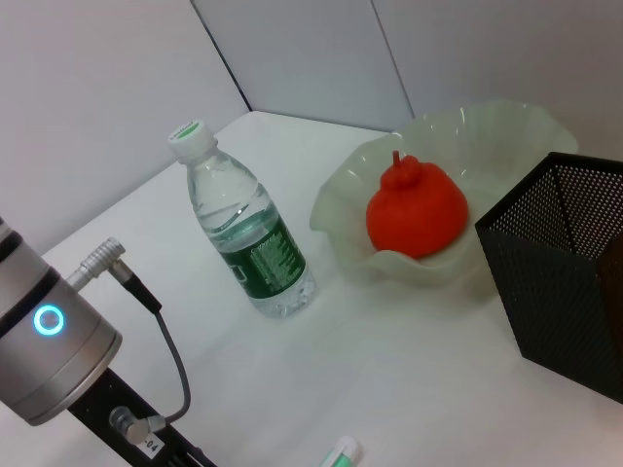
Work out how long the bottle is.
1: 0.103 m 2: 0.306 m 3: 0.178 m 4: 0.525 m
3
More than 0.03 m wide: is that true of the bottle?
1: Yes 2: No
1
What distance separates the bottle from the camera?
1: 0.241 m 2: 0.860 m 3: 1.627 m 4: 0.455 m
4
